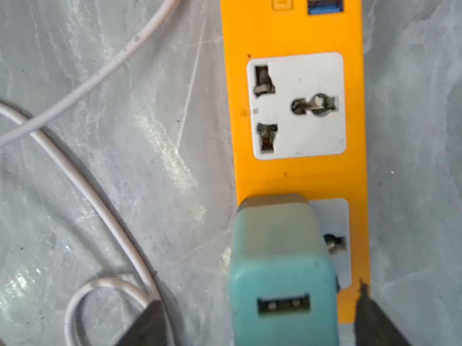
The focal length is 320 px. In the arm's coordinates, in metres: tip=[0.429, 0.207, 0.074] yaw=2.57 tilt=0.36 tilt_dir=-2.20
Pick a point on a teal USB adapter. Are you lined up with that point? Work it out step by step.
Teal USB adapter: pixel (285, 326)
Spot straight below the gripper: (264, 317)
Offset right in the picture ≈ 0.004 m
Offset up in the picture ≈ 0.010 m, after correcting for the viewing angle (in raw pixels, the point is below the landing spot)
Picture right, in the arm's axes = (cos(yaw), sin(yaw)) = (cos(2.57), sin(2.57)) = (-0.841, 0.541)
Picture up, in the arm's axes = (-sin(yaw), cos(yaw)) = (-0.541, -0.841)
Move = offset right × picture right + offset up × picture up = 0.004 × (-0.841, 0.541) + 0.010 × (-0.541, -0.841) = (-0.009, -0.006) m
Goal = tip + move = (0.429, 0.207) + (-0.009, -0.006) = (0.420, 0.201) m
Length of the move = √((-0.009)² + (-0.006)²) = 0.011 m
Lined up (within 0.02 m)? 0.011 < 0.02, so yes
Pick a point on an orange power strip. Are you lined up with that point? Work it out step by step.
Orange power strip: pixel (290, 34)
Spot straight below the gripper: (264, 317)
Offset right in the picture ≈ 0.009 m
Offset up in the picture ≈ 0.082 m
Picture right, in the arm's axes = (cos(yaw), sin(yaw)) = (cos(2.57), sin(2.57)) = (-0.841, 0.541)
Picture up, in the arm's axes = (-sin(yaw), cos(yaw)) = (-0.541, -0.841)
Move = offset right × picture right + offset up × picture up = 0.009 × (-0.841, 0.541) + 0.082 × (-0.541, -0.841) = (-0.052, -0.064) m
Goal = tip + move = (0.429, 0.207) + (-0.052, -0.064) = (0.377, 0.143) m
Length of the move = √((-0.052)² + (-0.064)²) = 0.082 m
Lined up (within 0.02 m)? 0.082 ≥ 0.02, so no
